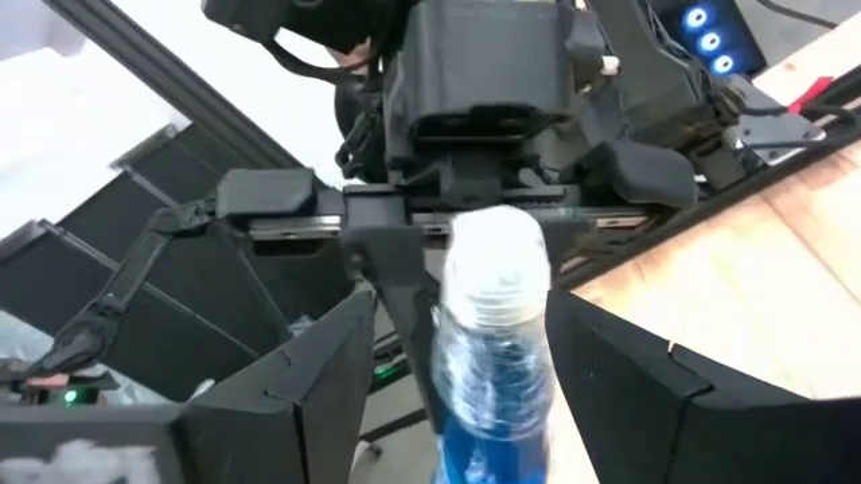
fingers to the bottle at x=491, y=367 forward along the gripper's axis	14 mm.
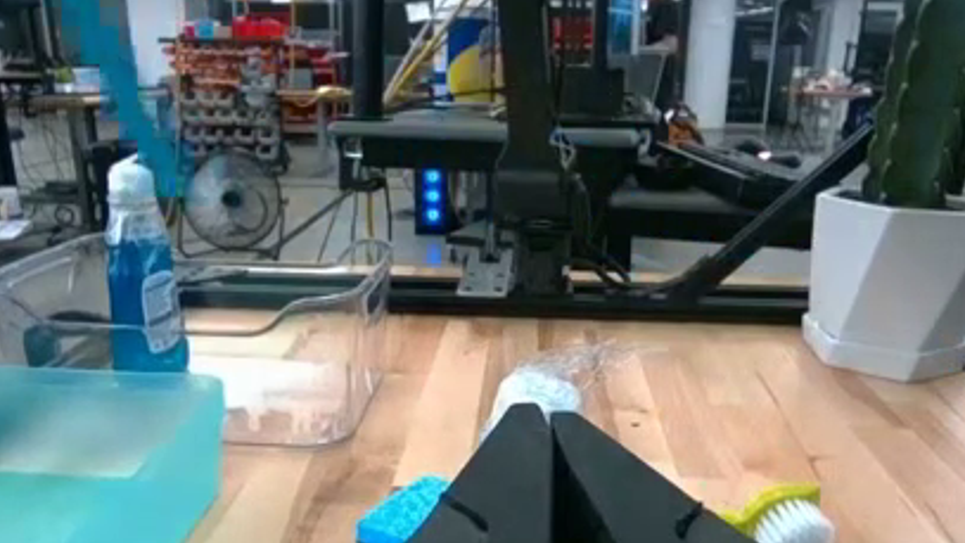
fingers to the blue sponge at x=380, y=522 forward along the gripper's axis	270 mm.
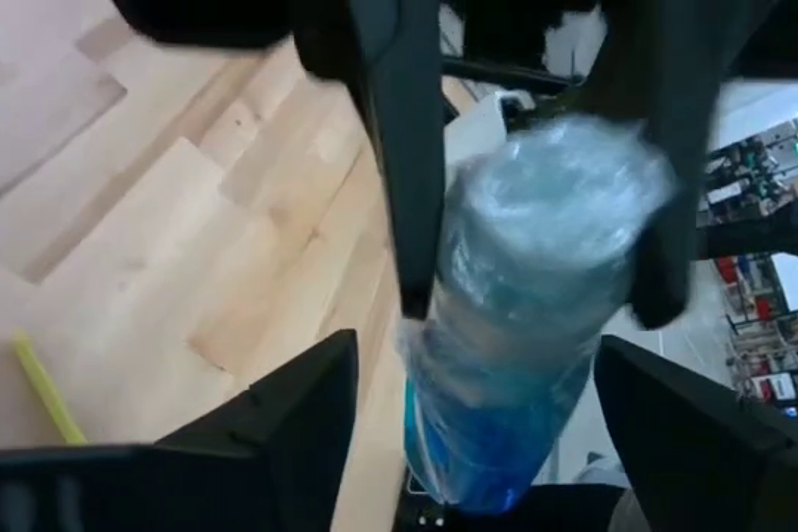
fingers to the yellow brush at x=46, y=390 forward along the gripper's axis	127 mm.
